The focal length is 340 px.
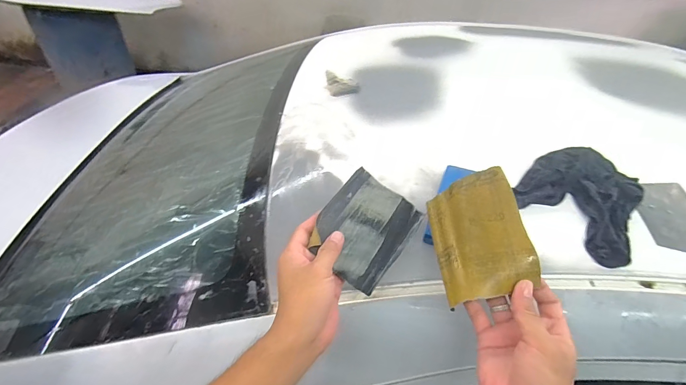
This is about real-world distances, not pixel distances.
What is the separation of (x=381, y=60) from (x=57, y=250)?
0.844 metres

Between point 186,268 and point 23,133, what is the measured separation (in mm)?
997

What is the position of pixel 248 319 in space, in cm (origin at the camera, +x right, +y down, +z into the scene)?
(-13.3, 17.8, 47.0)

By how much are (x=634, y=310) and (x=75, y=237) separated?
93.8 cm

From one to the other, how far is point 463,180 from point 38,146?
4.431ft

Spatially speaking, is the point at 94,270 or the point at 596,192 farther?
the point at 94,270

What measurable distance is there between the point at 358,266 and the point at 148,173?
2.006 ft

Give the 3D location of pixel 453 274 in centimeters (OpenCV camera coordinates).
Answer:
(11.6, 8.7, 35.6)

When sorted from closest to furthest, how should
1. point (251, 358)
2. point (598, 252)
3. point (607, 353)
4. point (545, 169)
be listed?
point (251, 358) → point (607, 353) → point (598, 252) → point (545, 169)

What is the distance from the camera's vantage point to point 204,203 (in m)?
0.619

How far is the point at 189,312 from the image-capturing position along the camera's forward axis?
1.612 ft

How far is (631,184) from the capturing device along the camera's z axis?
1.633ft

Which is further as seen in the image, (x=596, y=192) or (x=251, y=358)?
(x=596, y=192)

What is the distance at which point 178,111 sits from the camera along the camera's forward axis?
51.02 inches

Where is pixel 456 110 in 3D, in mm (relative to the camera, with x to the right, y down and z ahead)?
(226, -164, 669)

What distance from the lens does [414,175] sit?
0.558 metres

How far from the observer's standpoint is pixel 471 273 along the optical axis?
1.121ft

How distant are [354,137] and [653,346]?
1.668ft

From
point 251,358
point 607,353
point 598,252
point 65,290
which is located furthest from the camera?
point 65,290

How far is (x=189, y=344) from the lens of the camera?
466 mm

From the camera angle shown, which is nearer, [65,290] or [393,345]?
[393,345]

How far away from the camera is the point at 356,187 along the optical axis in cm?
43.8

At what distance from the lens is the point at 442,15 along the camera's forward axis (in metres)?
2.535
